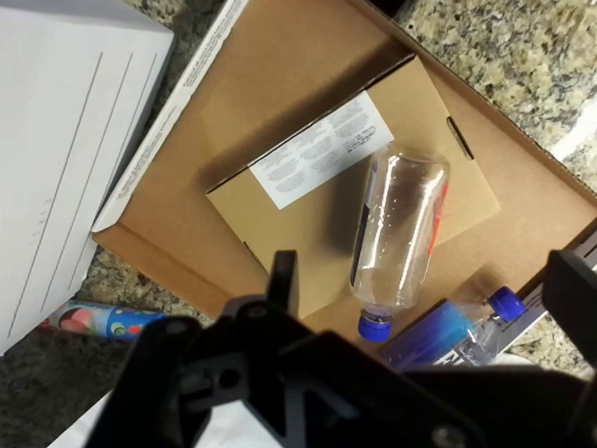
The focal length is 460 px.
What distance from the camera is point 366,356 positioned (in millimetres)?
90

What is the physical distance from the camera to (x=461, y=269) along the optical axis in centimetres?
46.2

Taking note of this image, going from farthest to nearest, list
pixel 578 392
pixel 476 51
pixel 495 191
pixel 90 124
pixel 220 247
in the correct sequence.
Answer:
pixel 220 247, pixel 495 191, pixel 476 51, pixel 90 124, pixel 578 392

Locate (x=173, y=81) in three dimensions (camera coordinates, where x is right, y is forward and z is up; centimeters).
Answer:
(-11.5, 43.9, 13.3)

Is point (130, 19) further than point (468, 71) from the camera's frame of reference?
No

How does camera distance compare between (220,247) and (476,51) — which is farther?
(220,247)

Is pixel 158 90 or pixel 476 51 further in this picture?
pixel 158 90

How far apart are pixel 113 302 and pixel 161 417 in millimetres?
494

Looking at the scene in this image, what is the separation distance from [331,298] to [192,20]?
29.3 centimetres

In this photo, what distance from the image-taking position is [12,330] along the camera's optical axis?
423 mm

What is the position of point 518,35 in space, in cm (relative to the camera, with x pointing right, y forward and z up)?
(19.1, 37.9, 16.4)

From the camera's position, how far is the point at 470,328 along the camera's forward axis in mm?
435

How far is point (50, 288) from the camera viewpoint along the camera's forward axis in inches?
17.70

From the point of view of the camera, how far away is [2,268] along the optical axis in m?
0.347

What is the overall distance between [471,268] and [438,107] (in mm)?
176

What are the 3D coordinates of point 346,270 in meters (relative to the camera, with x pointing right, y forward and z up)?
(0.049, 0.453, -0.047)

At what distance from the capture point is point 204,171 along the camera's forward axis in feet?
1.515

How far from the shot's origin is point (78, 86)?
0.318 meters

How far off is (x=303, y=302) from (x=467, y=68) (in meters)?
0.275

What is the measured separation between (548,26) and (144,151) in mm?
373

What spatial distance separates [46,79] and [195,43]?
0.562 ft

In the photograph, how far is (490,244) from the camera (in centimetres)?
44.8

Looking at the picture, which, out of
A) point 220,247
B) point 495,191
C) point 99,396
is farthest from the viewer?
point 99,396
